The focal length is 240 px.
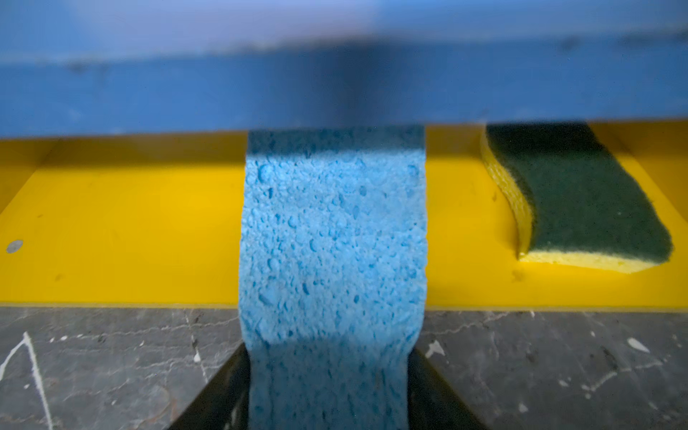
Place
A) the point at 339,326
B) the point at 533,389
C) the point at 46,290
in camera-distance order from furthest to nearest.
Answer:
the point at 46,290 > the point at 533,389 > the point at 339,326

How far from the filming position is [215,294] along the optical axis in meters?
0.150

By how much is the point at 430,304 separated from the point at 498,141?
0.118 metres

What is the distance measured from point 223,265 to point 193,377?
0.197 feet

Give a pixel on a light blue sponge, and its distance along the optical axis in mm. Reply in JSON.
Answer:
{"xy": [333, 242], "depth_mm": 78}

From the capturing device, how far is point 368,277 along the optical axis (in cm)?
7.6

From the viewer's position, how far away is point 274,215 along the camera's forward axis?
80 millimetres

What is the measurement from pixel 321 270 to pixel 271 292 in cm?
1.7

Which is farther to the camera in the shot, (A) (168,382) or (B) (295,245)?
(A) (168,382)

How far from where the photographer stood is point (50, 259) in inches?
6.52

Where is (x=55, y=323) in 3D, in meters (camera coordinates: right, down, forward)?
(-0.178, 0.066, 0.157)

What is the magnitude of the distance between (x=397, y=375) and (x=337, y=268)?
3.5 centimetres

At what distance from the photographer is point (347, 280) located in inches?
2.99

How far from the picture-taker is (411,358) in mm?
80

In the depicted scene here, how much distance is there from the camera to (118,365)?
0.142 meters

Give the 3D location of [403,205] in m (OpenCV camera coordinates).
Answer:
(0.024, -0.003, 0.078)

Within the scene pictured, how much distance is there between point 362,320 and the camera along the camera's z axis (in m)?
0.075

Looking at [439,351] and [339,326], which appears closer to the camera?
[339,326]
